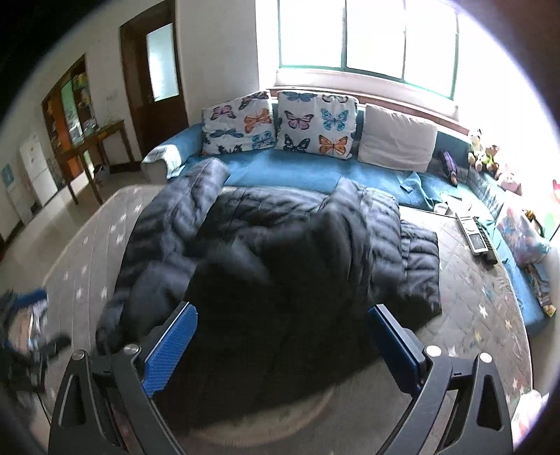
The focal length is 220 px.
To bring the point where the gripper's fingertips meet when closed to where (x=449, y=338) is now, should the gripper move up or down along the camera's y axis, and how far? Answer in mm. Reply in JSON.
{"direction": "down", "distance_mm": 127}

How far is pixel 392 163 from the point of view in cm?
158.7

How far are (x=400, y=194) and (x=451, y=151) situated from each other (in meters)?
0.89

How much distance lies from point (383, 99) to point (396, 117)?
21.45 inches

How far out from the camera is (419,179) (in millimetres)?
1473

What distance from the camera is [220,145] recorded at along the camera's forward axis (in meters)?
1.92

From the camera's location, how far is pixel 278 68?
2023mm

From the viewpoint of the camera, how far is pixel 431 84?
1592 millimetres

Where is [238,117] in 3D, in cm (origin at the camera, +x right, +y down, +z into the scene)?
(-37.9, -117.4, 182.0)

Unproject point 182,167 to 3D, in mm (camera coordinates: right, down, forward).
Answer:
(-849, -642, 1718)

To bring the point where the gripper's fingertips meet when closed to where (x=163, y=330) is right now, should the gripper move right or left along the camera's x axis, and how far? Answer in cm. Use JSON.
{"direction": "left", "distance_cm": 5.2}

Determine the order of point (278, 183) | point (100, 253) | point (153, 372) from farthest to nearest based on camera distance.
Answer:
point (278, 183) > point (100, 253) > point (153, 372)

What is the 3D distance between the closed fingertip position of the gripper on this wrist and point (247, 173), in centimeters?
154.6

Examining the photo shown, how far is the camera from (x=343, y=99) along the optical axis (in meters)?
1.51

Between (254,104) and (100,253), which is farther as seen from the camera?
(254,104)

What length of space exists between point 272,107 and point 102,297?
206.6cm

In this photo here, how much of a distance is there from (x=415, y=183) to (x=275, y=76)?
1953 millimetres

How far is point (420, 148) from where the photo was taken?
1.45m

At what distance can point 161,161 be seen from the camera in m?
1.45

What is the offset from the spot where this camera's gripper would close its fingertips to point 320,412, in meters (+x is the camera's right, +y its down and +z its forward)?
(0.050, 0.172, 0.064)

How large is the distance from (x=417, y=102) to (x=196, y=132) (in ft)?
8.15

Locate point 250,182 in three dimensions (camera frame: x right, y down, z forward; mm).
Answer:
(-196, -403, 1486)

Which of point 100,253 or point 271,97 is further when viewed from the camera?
point 271,97

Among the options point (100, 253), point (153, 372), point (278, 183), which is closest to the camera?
point (153, 372)

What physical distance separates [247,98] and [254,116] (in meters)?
0.22

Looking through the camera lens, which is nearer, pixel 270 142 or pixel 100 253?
pixel 100 253

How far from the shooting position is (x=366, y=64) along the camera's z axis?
1743 mm
